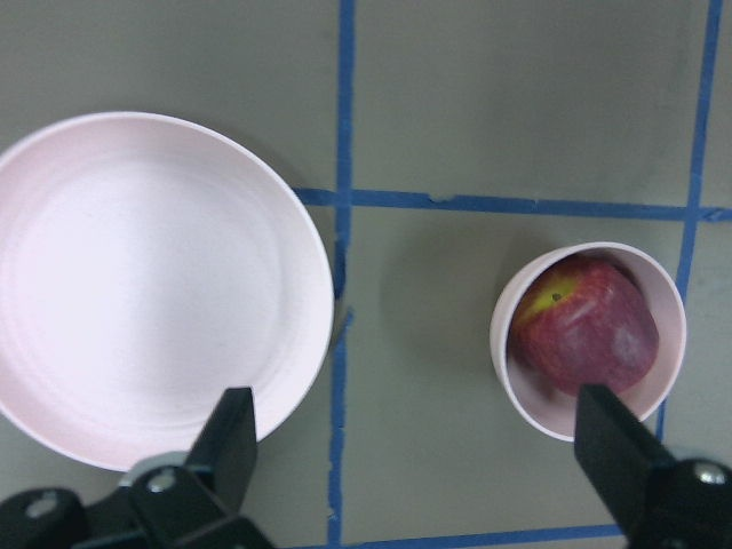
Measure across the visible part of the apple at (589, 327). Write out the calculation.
Actual size ≈ 7.6 cm
Edges: (549, 381), (627, 278)
Size in pixels = sqrt((627 - 549)^2 + (381 - 278)^2) = 129 px
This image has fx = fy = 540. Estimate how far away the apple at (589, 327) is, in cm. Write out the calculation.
Distance = focal length * actual size / size in pixels = 540 * 7.6 / 129 = 31.8 cm
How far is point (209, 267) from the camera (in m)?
0.311
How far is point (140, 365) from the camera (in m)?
0.314
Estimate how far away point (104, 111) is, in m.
0.293
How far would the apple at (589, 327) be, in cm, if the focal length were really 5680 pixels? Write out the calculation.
Distance = focal length * actual size / size in pixels = 5680 * 7.6 / 129 = 334.6 cm
